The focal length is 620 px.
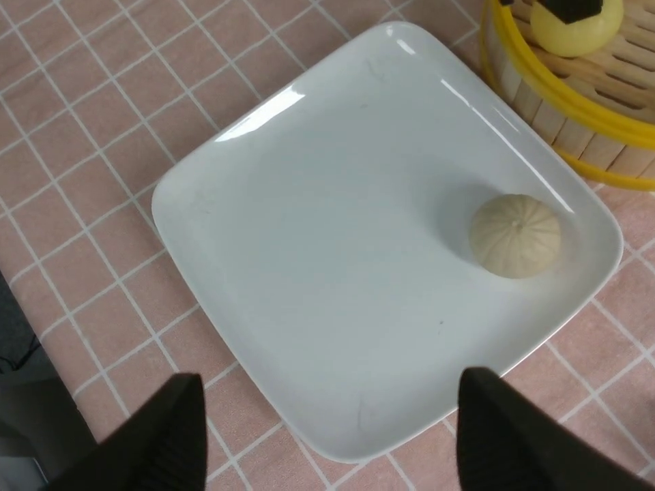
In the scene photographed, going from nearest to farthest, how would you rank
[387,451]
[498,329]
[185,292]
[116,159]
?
[387,451] < [498,329] < [185,292] < [116,159]

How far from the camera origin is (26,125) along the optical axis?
478 mm

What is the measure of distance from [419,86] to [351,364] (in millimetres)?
202

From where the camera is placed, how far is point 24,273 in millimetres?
440

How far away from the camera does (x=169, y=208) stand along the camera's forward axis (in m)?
0.426

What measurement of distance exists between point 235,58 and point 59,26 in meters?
0.154

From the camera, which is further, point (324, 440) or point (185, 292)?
point (185, 292)

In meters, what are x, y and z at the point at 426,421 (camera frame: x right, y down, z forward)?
(0.058, 0.103, 0.361)

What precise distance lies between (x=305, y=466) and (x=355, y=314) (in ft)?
0.324

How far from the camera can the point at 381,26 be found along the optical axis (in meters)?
0.444

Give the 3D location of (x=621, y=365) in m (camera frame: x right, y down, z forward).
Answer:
(0.177, 0.073, 0.380)

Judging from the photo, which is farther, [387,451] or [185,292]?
[185,292]

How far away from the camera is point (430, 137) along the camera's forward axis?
0.434 m

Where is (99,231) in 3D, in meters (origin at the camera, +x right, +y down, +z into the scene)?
(-0.165, -0.010, 0.444)

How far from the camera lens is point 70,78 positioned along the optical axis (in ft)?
1.599

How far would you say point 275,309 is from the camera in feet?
1.339

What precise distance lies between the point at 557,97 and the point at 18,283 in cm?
38.1

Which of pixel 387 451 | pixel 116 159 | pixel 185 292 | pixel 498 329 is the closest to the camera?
pixel 387 451

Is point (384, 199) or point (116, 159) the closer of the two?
point (384, 199)

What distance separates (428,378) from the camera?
38.3 centimetres

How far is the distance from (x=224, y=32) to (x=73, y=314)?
0.804 feet

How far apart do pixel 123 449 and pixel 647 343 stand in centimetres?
37.2

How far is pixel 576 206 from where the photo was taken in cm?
39.9
